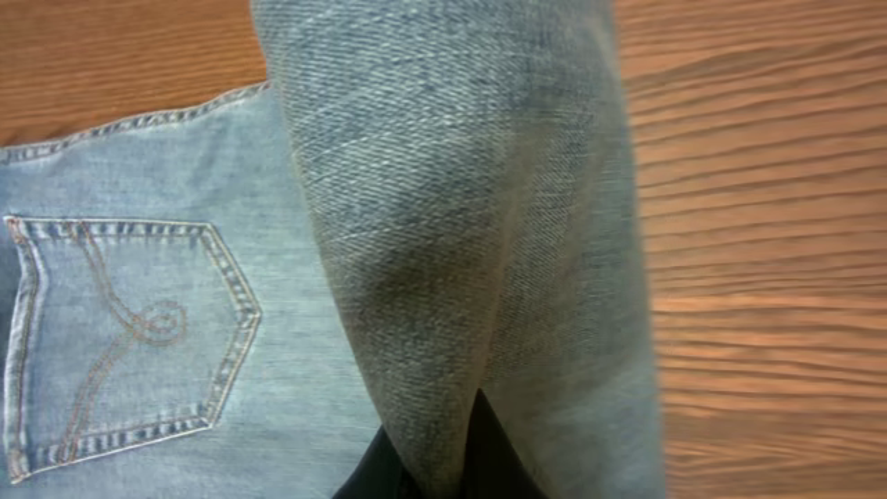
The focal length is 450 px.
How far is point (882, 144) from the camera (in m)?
0.204
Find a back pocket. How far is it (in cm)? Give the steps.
Pixel: (136, 313)
Edges: (131, 446), (132, 220)
Span in the image = sqrt((132 - 131)**2 + (446 - 220)**2) = 226 px
Actual span ~ 12.8 cm
Distance = focal length * actual span / span in the image = 450 * 12.8 / 226 = 25.5 cm
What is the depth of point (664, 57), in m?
0.225
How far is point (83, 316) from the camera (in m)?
0.263
